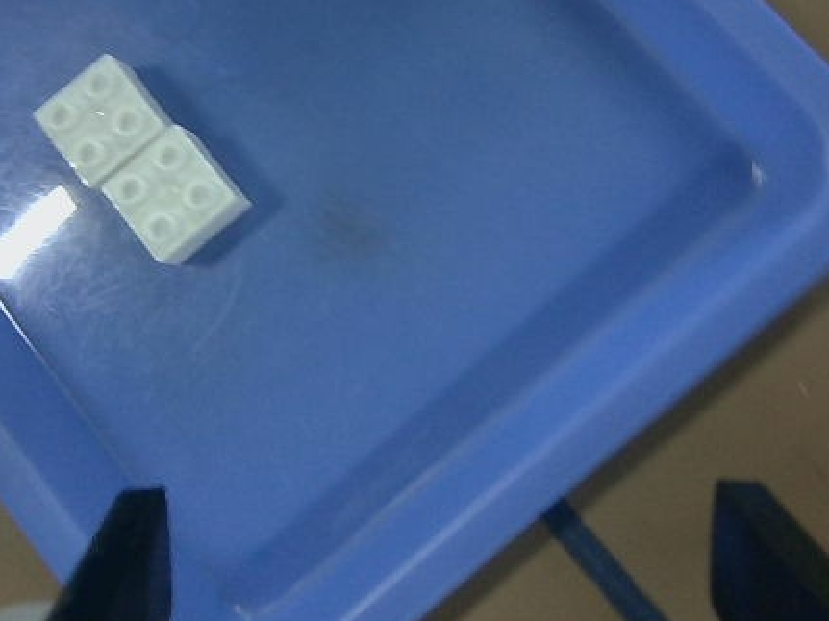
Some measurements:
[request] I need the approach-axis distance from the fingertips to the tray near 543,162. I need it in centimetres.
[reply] 13.1
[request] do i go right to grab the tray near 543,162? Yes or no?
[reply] yes
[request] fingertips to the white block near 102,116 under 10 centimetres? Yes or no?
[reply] no
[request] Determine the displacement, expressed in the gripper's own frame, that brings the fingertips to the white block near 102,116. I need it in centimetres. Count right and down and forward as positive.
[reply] (-9.8, -6.6, 13.1)
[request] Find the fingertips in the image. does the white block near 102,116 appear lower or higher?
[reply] higher
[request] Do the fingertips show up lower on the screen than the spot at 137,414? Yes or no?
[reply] yes
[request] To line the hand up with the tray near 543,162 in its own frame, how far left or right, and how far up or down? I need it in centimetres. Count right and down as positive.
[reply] (4.2, -5.2)
